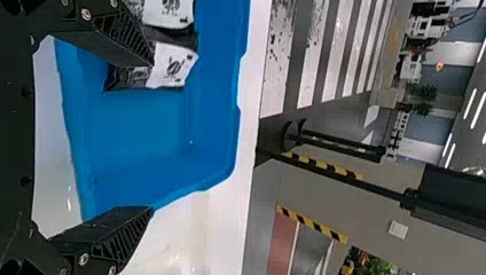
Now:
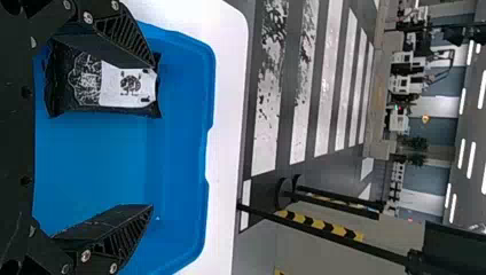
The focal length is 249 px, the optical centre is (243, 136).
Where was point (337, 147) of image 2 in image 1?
[345, 93]
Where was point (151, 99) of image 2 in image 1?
[189, 20]
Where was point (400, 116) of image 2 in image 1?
[413, 63]
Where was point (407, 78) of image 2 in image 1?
[428, 20]
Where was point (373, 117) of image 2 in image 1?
[384, 63]
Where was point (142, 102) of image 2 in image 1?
[181, 23]
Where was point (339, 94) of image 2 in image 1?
[353, 36]
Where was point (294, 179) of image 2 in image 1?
[300, 123]
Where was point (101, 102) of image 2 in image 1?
[145, 20]
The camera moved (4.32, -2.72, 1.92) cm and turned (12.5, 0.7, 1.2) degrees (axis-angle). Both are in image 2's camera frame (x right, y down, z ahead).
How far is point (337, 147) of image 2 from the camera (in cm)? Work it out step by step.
Same point in image 1: (345, 93)
Lens distortion: small
Without the rotation = (345, 93) rotated by (-12.5, -0.7, -1.2) degrees = (340, 146)
Shift in x = 340 − 337 = 3 px, too small to triangulate
Estimated depth ≈ 414.3 cm
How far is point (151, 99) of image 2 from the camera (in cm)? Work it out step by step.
Same point in image 1: (189, 20)
Lens distortion: small
Without the rotation = (189, 20) rotated by (-12.5, -0.7, -1.2) degrees = (188, 82)
Shift in x = 188 − 151 = 37 px
Pixels from centre = 188 − 243 = -55 px
Depth = (focal length × move right − pixels from centre × move ahead) ÷ shift = (249 × 4.32 − (-55) × 1.92) ÷ 37 = (1075.68 − (-105.6)) ÷ 37 = 1181.28 ÷ 37 = 31.9 cm
